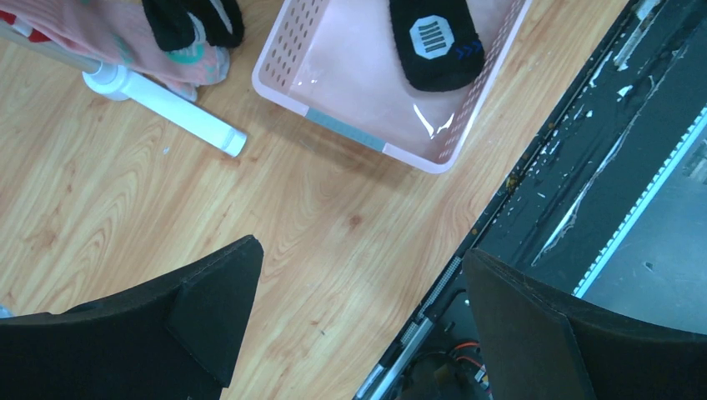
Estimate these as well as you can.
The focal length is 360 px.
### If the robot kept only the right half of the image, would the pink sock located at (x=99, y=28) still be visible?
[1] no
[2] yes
[1] no

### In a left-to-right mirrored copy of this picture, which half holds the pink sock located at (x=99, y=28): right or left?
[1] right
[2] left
[1] right

